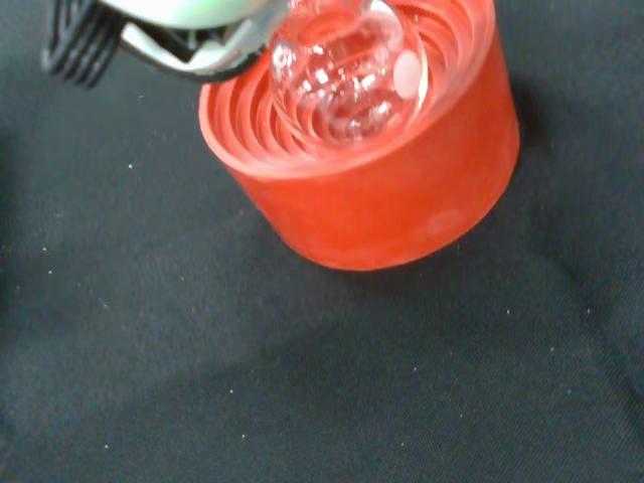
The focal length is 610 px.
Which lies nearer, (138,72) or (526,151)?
(526,151)

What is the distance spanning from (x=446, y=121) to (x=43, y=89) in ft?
0.888

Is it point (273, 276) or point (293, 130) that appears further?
point (273, 276)

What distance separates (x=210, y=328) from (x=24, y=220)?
12.9 cm

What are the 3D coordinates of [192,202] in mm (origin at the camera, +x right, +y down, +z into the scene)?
(-54, -16, 249)

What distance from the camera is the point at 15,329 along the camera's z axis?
0.809 feet

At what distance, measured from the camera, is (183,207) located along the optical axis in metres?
0.250

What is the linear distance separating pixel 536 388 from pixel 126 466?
126 mm

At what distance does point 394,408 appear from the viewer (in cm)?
17.2

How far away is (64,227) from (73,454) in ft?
0.349

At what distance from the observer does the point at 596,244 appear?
17.6 cm

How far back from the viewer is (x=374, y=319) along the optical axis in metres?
0.189

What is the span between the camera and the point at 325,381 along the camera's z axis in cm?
18.4

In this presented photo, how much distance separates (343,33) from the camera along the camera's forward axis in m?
0.173

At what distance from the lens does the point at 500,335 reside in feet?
0.563

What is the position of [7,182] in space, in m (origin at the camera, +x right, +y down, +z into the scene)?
(-0.157, -0.030, 0.307)

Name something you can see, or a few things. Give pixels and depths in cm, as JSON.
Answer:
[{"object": "stand", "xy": [373, 182], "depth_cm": 16.3}, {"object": "bulb", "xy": [347, 63], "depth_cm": 17.6}]

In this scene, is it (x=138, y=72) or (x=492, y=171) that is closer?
(x=492, y=171)
